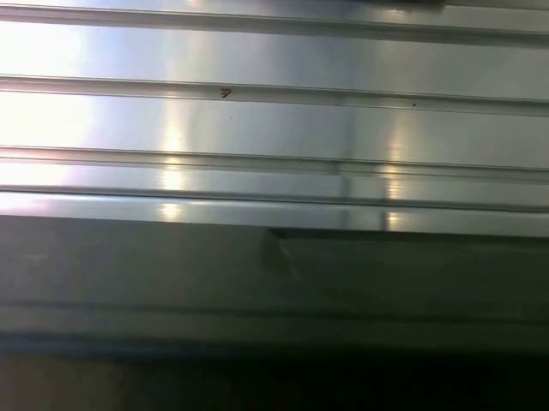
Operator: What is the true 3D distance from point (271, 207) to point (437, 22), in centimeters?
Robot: 15
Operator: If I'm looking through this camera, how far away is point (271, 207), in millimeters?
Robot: 213
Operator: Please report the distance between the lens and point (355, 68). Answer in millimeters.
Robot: 197
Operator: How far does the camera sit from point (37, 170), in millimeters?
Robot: 209
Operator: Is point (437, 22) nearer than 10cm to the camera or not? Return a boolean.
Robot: false
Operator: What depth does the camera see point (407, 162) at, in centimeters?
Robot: 21
